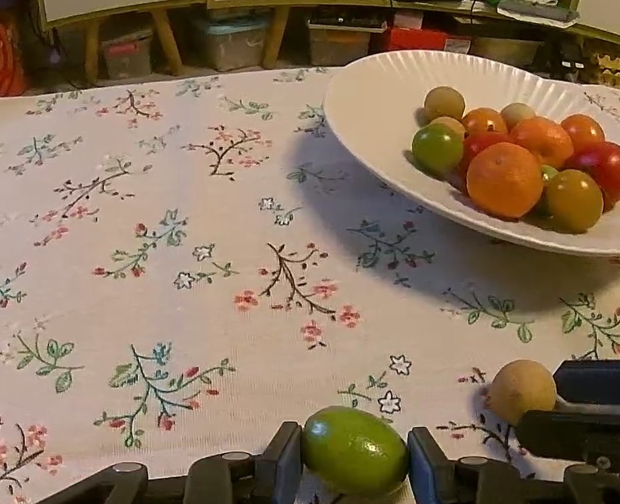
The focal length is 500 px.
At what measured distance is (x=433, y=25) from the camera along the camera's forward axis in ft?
3.769

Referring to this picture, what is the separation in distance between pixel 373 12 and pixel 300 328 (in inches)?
43.45

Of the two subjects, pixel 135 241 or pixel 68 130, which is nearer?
pixel 135 241

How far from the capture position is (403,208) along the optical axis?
0.259 metres

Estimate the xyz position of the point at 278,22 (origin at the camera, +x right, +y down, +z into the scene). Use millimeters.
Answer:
(-81, -543, 1092)

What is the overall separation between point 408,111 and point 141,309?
0.197 metres

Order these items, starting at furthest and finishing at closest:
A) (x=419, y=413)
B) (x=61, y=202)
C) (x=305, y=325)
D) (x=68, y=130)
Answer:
(x=68, y=130) > (x=61, y=202) > (x=305, y=325) > (x=419, y=413)

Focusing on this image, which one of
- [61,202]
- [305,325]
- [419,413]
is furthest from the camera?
[61,202]

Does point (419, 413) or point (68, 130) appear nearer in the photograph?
point (419, 413)

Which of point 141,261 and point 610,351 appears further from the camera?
point 141,261

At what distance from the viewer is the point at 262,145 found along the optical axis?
0.301 m

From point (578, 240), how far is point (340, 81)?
0.522 ft

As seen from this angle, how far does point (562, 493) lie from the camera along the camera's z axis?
0.083 metres

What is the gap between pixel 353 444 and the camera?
5.41 inches

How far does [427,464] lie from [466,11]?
3.945ft

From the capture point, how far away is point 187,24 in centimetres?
110.0

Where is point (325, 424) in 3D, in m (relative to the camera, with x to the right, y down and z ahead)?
(0.004, 0.051, 0.144)

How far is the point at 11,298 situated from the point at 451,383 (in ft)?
0.672

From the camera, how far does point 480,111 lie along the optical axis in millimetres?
286

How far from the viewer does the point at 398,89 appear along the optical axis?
30.5 centimetres

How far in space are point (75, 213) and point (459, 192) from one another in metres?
0.207

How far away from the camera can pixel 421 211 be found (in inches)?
10.17

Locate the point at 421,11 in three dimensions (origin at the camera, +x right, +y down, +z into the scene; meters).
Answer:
(0.256, -0.601, 1.109)
